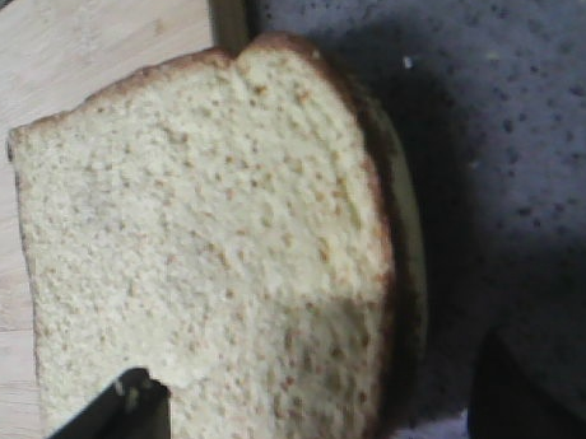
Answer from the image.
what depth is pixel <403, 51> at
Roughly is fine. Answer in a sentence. The depth of pixel <403, 51> is 16 cm.
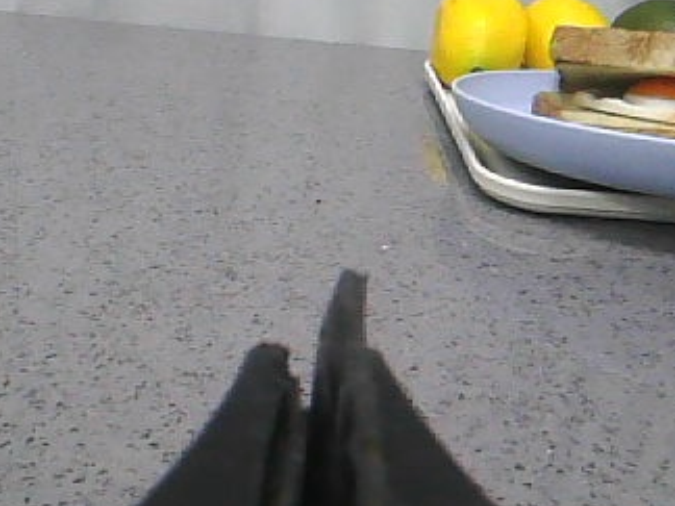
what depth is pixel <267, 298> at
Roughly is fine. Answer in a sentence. The depth of pixel <267, 298> is 37 cm.
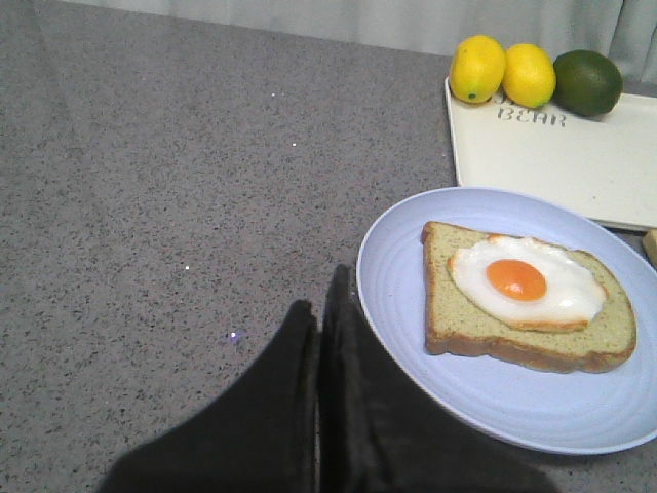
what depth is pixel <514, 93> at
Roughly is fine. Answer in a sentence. The depth of pixel <514, 93> is 60 cm.
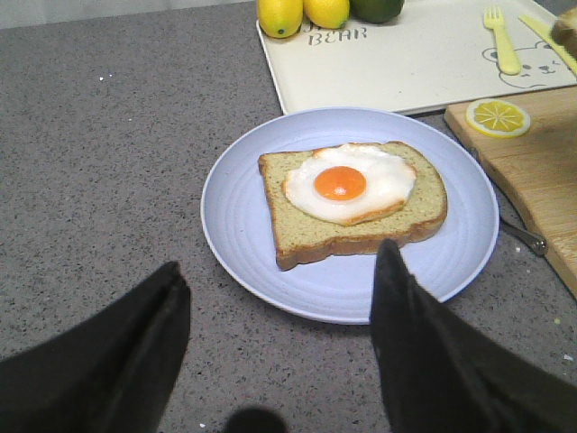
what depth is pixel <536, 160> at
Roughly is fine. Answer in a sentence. The depth of pixel <536, 160> is 38 cm.
